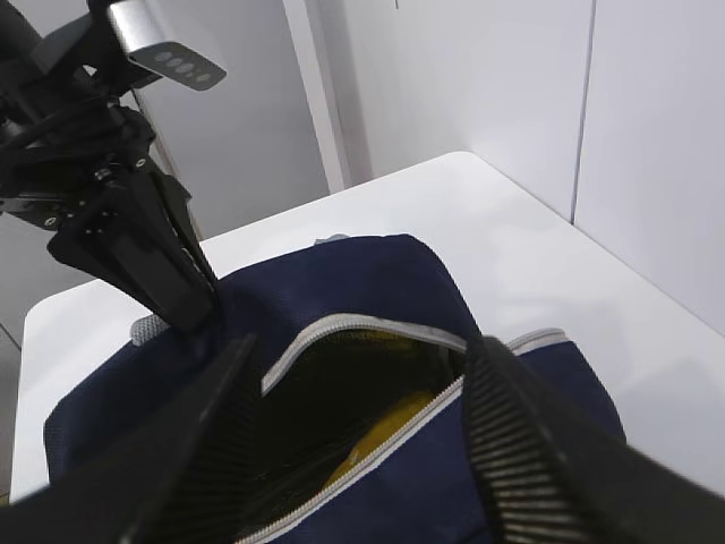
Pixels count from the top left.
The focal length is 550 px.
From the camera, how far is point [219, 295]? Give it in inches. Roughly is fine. 11 in
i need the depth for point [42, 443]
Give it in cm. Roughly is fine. 50 cm
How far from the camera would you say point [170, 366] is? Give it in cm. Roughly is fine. 28 cm
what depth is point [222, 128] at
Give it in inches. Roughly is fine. 49 in
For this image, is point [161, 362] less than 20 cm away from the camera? no
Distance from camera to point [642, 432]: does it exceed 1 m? no
